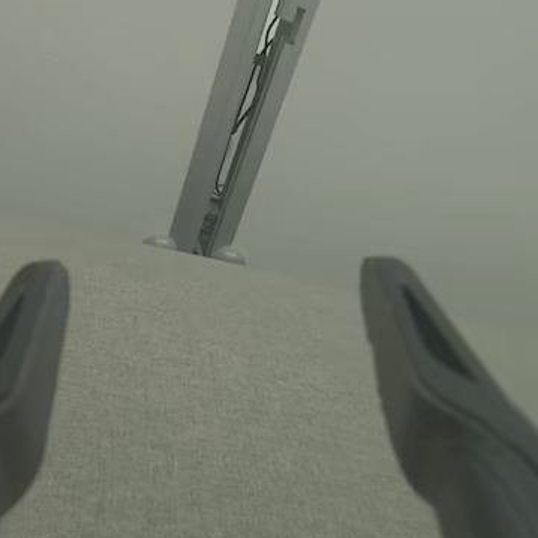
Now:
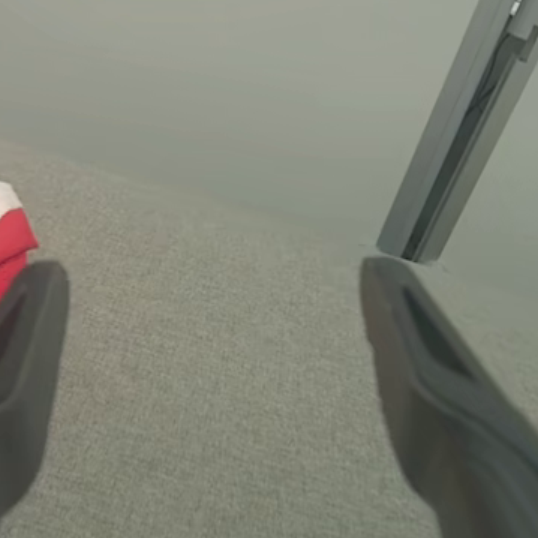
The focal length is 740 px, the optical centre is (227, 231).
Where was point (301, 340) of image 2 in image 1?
hidden
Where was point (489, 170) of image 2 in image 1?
[270, 153]
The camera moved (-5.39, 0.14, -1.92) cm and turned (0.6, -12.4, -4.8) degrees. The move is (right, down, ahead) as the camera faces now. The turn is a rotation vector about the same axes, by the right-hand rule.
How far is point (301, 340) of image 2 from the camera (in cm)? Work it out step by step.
In image 1: hidden, so can't triangulate
Depth ≈ 35.2 cm
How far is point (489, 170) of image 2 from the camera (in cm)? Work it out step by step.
In image 1: (270, 153)
Lens distortion: small
With the camera's turn undone = (270, 153) rotated by (-0.6, 12.4, 4.8) degrees = (441, 169)
Disparity in x = 441 − 489 = -48 px
Pixels from centre = 441 − 227 = 214 px
Depth = (focal length × move right − pixels from centre × move ahead) ÷ disparity = (740 × (-5.39) − 214 × (-1.92)) ÷ (-48) = (-3988.6 − (-410.88)) ÷ (-48) = -3577.72 ÷ (-48) = 74.5 cm
